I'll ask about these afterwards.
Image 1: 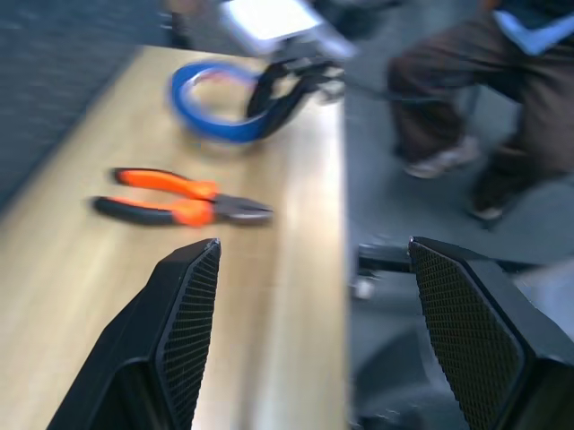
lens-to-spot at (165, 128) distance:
39.2 cm
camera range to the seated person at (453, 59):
101.9 cm
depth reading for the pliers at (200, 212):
29.9 cm
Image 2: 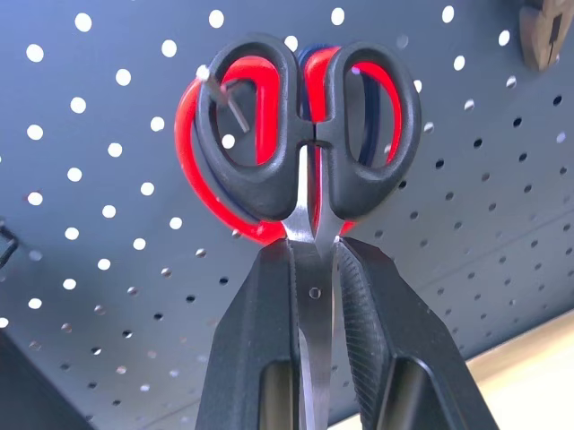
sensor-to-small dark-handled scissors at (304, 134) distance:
8.6 cm
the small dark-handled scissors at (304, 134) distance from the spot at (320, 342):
6.4 cm
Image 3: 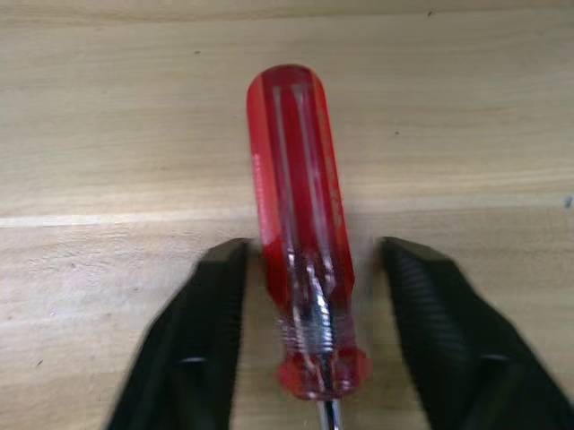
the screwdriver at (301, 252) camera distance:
9.1 cm
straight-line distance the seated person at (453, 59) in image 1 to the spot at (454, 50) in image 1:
2.4 cm
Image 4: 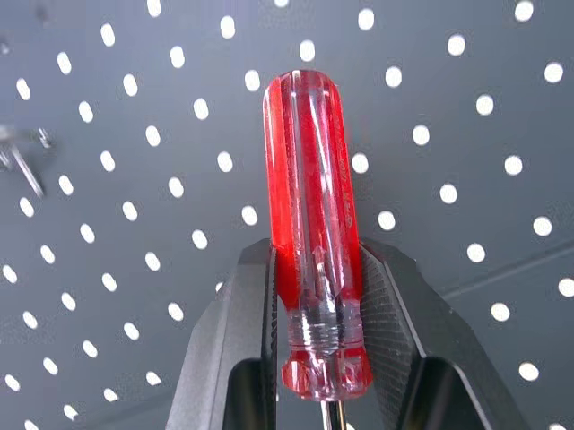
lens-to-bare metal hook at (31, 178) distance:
14.1 cm
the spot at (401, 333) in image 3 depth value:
9.5 cm
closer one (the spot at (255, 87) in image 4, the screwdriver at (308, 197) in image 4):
the screwdriver at (308, 197) in image 4
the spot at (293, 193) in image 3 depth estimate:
9.4 cm
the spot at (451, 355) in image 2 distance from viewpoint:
6.1 cm
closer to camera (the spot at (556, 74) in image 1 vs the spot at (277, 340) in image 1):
the spot at (277, 340) in image 1
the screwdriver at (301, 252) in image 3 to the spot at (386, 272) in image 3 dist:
3.0 cm
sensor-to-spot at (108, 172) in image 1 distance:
34.1 cm
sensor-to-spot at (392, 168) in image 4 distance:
12.6 cm
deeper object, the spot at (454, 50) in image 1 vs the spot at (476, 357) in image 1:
the spot at (454, 50) in image 1
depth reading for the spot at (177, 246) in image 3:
10.7 cm
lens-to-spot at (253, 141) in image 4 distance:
13.1 cm
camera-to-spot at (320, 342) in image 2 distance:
10.9 cm
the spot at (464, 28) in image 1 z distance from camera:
99.8 cm
